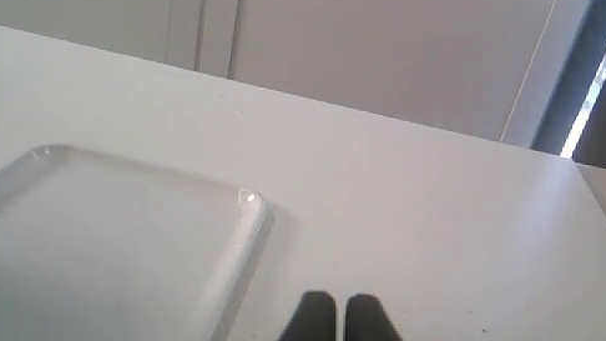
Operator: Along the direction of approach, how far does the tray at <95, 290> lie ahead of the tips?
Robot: 0.239 m
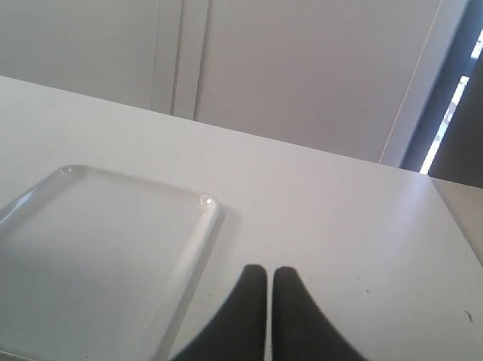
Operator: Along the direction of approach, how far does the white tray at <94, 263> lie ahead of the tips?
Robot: 0.237 m
